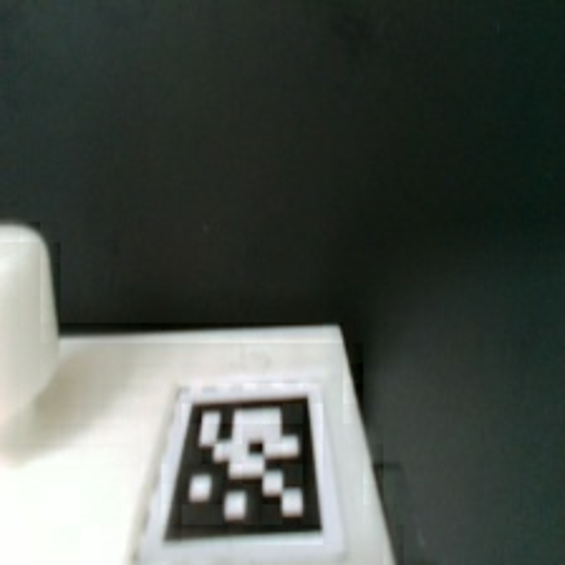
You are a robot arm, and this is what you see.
depth to the black table at (303, 152) - 3 inches
depth reading for pixel (538, 374) - 4 inches
pixel (56, 29) depth - 3 inches
